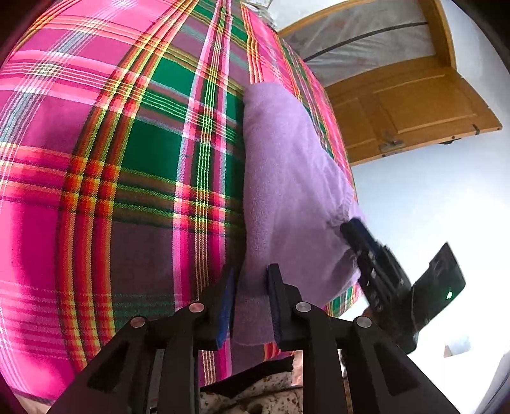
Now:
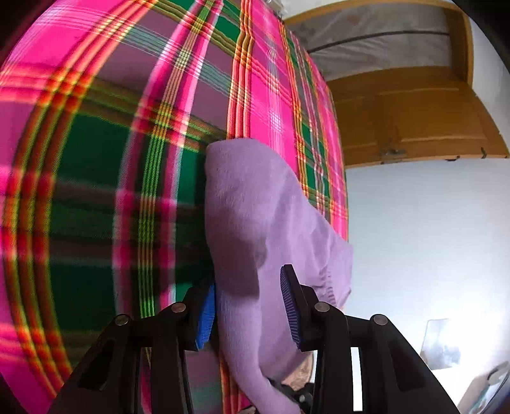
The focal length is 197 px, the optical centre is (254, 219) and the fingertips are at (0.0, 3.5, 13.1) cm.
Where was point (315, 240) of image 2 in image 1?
[328, 176]
